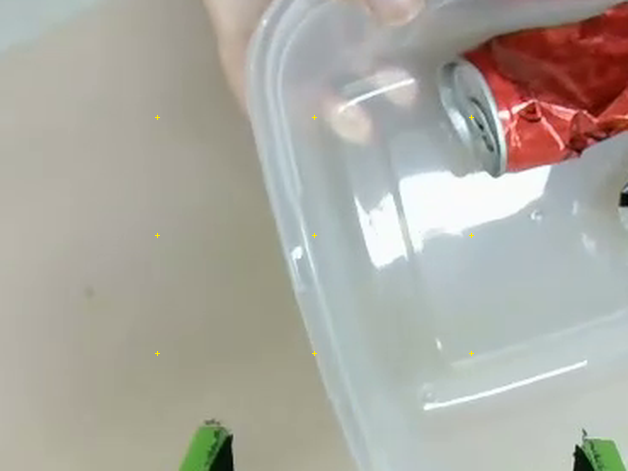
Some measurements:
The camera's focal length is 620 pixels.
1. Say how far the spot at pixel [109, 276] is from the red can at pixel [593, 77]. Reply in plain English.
Straight-line distance, the spot at pixel [109, 276] to the red can at pixel [593, 77]: 298 mm.
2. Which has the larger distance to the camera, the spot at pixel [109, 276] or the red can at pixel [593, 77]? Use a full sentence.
As for the spot at pixel [109, 276] and the red can at pixel [593, 77], the farther away is the spot at pixel [109, 276].
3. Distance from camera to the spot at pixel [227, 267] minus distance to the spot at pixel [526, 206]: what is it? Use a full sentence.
Along the viewing axis, the spot at pixel [227, 267] lies beyond the spot at pixel [526, 206] by 80 mm.
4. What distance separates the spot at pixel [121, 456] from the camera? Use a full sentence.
The spot at pixel [121, 456] is at a depth of 387 mm.
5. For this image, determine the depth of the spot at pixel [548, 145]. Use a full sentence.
The photo places the spot at pixel [548, 145] at a depth of 223 mm.
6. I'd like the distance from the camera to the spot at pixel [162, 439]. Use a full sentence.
The camera depth at the spot at pixel [162, 439] is 386 mm.
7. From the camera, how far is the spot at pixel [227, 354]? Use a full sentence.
Relative to the camera, the spot at pixel [227, 354] sits at a depth of 382 mm.
